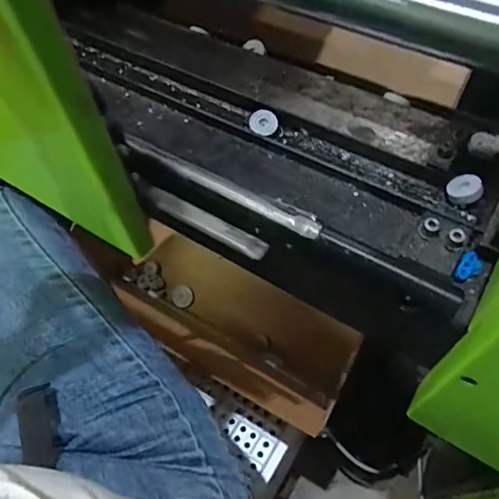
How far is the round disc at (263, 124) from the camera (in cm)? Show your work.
Endpoints: (248, 123), (278, 123)
Real size ~ 3.2 cm
Size in pixels = 278 - 248 = 30 px
Focal length ~ 460 px
Depth = focal length * real size / size in pixels = 460 * 3.2 / 30 = 49.1 cm
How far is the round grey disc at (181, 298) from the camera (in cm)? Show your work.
Endpoints: (169, 297), (194, 297)
Real size ~ 4.8 cm
Size in pixels = 194 - 169 = 25 px
Depth = focal length * real size / size in pixels = 460 * 4.8 / 25 = 88.3 cm
